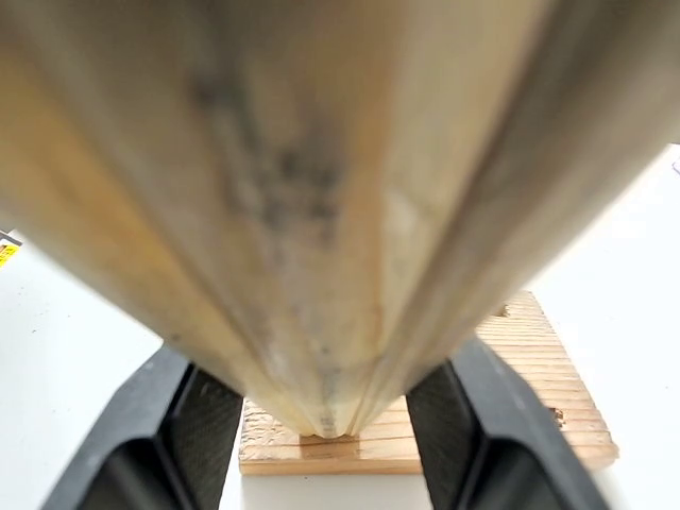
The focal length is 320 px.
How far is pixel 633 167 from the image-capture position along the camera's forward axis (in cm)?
4.6

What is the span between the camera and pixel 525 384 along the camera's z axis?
0.205ft

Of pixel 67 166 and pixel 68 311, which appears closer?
pixel 67 166

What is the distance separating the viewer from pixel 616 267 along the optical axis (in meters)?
0.355

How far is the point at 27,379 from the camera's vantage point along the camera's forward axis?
0.203 m

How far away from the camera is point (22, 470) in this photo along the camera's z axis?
171 mm

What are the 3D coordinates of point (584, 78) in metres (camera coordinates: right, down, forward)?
(0.029, -0.022, 0.036)

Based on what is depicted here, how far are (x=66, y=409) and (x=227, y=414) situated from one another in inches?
7.33

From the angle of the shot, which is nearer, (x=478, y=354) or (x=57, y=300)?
(x=478, y=354)

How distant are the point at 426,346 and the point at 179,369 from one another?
0.050 m

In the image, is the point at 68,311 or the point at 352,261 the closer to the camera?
the point at 352,261

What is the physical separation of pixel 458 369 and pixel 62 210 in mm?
70

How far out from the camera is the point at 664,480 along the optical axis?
0.207 meters

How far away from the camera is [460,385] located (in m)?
0.061

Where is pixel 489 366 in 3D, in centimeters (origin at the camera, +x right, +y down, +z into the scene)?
(3.2, 1.9, 6.5)

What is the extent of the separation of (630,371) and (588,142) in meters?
0.326

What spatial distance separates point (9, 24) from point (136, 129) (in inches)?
0.61

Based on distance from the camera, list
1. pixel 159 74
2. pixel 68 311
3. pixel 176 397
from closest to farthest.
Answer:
pixel 159 74
pixel 176 397
pixel 68 311

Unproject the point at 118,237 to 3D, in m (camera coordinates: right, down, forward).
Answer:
(-0.029, -0.005, 0.044)

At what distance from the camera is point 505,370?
0.064 m

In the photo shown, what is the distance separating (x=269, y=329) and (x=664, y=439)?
0.326 metres

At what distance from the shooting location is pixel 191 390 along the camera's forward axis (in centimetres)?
6.4

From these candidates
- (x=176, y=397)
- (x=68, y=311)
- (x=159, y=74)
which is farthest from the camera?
(x=68, y=311)
